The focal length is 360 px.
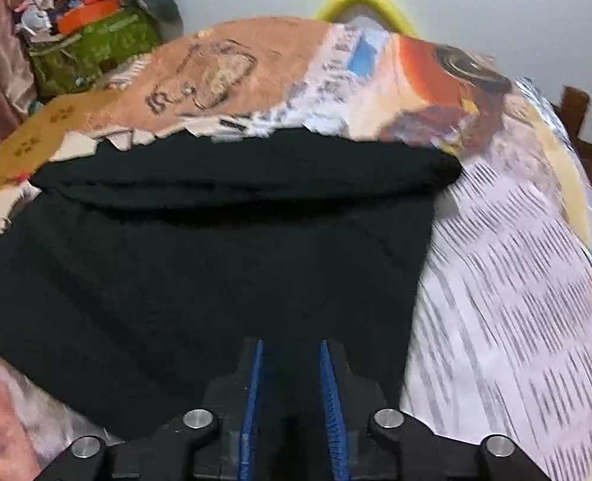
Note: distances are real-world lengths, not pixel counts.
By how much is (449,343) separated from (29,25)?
2.082 meters

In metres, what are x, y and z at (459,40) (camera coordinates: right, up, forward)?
(0.621, 0.767, 1.135)

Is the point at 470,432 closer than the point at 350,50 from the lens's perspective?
Yes

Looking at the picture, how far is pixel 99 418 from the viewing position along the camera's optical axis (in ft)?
0.520

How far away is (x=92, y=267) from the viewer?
9.50 inches

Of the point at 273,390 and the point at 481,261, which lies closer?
the point at 273,390

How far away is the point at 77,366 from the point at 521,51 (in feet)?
5.028

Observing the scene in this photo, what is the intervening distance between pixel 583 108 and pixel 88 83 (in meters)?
1.798

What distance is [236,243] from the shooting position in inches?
9.78

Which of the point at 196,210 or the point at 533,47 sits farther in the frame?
the point at 533,47

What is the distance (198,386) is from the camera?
17.6 centimetres

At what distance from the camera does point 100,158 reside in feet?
1.134

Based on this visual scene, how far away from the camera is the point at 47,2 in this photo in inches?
47.14

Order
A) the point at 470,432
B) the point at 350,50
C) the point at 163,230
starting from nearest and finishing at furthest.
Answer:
the point at 470,432, the point at 163,230, the point at 350,50

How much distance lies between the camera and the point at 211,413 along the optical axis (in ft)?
0.245

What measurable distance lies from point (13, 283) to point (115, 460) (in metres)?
0.261

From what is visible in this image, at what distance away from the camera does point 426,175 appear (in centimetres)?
25.8

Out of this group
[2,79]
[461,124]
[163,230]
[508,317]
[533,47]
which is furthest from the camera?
[2,79]

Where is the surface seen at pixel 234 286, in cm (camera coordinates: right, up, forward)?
(-3.8, -2.8, 22.3)

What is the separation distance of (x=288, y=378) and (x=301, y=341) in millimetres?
23

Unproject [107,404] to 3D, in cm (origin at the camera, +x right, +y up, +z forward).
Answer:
(-10.3, -8.8, 16.5)

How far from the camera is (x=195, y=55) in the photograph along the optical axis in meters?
0.652

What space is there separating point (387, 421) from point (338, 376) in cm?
2.4
